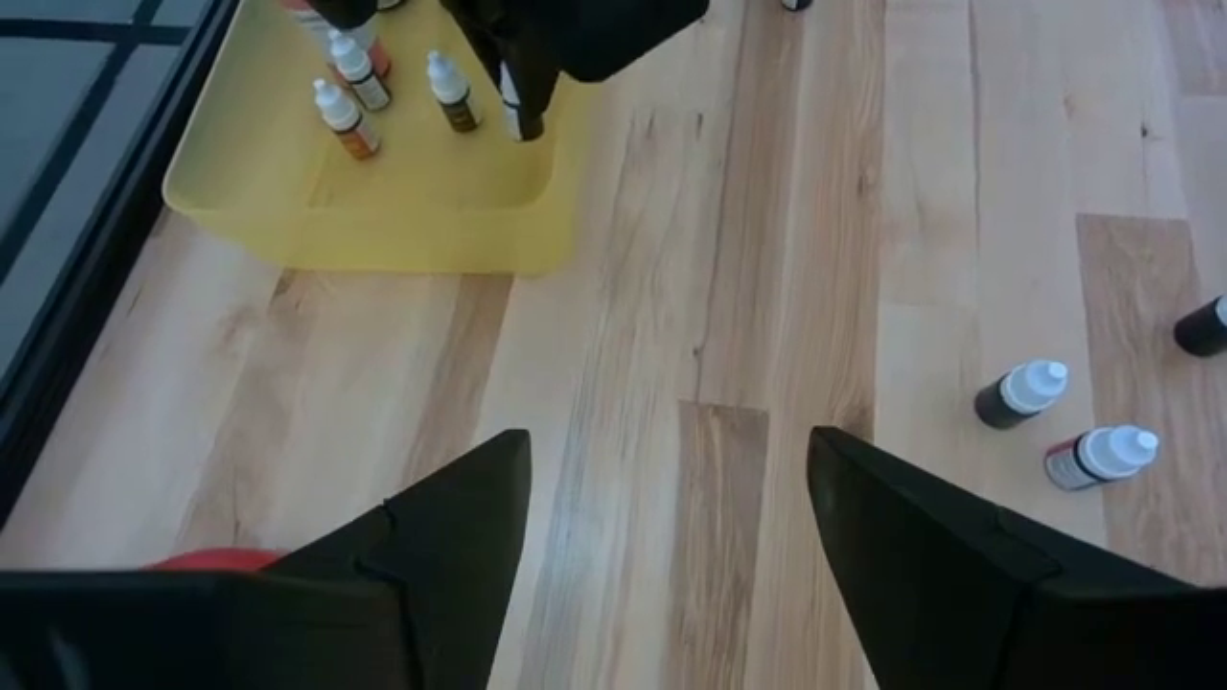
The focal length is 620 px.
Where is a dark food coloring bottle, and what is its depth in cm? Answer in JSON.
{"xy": [1199, 332], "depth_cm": 25.0}
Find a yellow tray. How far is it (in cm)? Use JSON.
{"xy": [386, 213], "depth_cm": 26.6}
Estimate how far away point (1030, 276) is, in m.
0.279
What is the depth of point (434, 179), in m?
0.343
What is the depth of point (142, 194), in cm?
35.4
